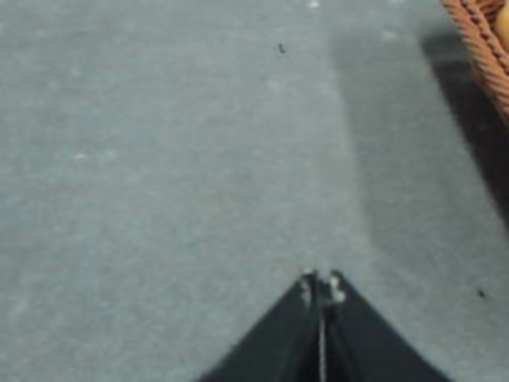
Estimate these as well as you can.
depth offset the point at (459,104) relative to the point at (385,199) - 6.8 cm
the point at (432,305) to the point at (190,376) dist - 9.7 cm
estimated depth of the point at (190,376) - 27.9 cm
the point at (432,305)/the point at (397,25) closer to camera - the point at (432,305)
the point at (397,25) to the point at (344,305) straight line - 43.9 cm
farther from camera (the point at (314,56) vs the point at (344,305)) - the point at (314,56)
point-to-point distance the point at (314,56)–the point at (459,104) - 10.9 cm
